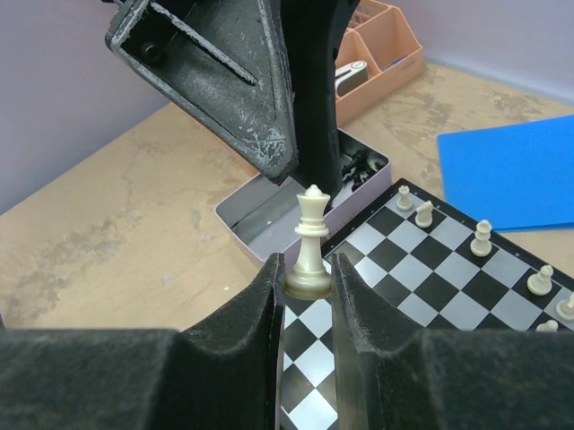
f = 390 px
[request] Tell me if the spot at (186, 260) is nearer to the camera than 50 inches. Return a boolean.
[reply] True
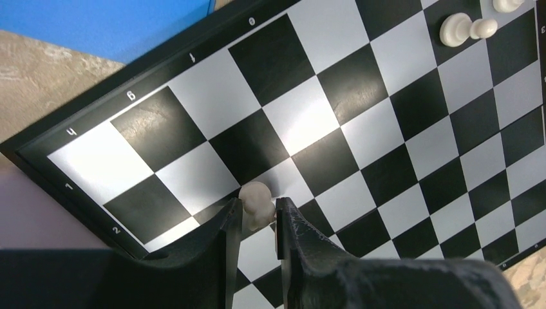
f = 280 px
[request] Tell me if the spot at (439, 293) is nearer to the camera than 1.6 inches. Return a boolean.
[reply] True
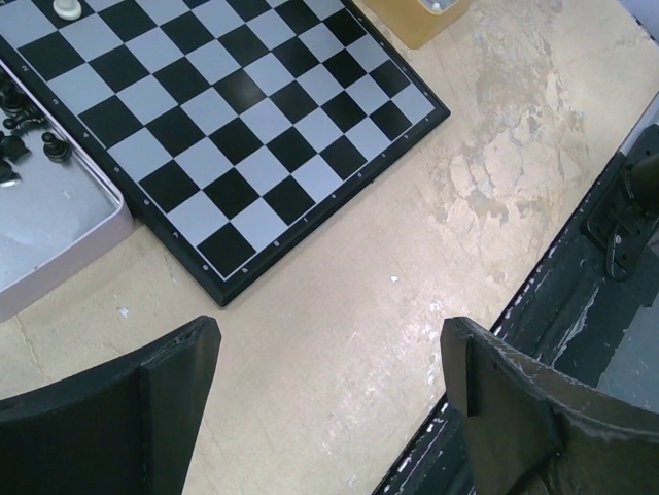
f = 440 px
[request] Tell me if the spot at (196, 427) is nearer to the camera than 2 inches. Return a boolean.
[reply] False
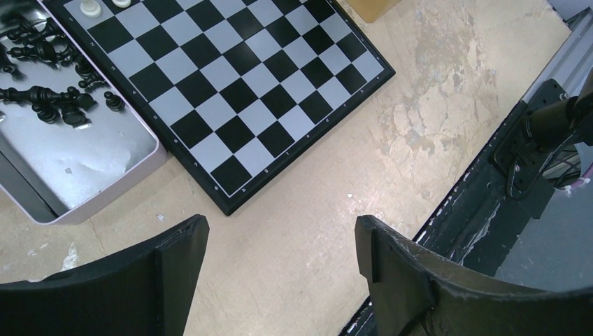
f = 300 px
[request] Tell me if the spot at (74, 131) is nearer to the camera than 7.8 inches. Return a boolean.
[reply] False
